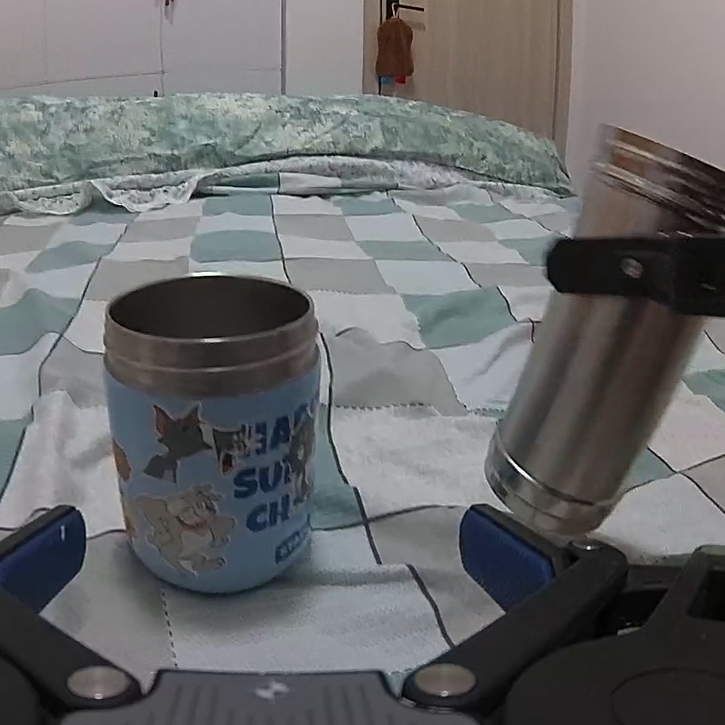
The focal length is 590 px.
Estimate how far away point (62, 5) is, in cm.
176.3
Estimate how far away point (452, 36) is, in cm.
199.2
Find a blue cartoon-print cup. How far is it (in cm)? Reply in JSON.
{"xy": [212, 362], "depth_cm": 18.6}
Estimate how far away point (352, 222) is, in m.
0.798
